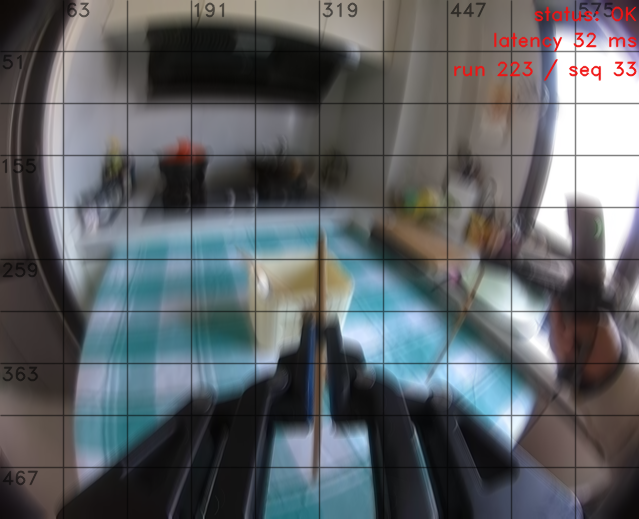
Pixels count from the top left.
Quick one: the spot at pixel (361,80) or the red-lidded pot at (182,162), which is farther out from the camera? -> The spot at pixel (361,80) is the more distant one.
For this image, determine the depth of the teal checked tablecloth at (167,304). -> It's about 46.2 cm away.
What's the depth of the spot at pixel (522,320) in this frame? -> Roughly 46.9 cm.
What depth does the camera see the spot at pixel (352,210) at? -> About 100.9 cm.
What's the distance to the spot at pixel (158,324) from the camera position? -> It's about 40.6 cm away.
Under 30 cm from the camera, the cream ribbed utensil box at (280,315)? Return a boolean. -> False
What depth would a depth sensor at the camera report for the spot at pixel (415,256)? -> About 71.2 cm from the camera.
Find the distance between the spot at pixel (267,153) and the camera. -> About 98.2 cm.
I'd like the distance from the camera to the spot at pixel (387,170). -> 106.1 cm.
